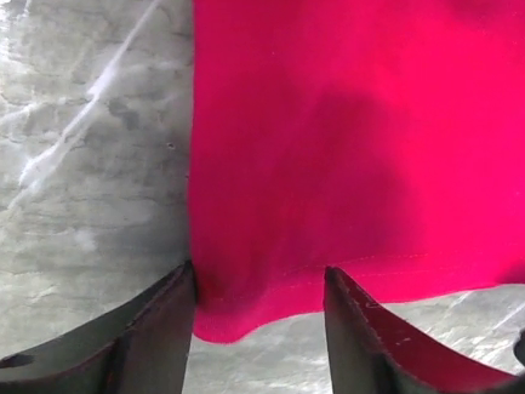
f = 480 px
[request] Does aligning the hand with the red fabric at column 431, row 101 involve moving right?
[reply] yes
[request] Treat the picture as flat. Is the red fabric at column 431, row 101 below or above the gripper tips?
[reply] above
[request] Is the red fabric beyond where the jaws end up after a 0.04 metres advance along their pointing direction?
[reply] no
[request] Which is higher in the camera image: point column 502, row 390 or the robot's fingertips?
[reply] the robot's fingertips
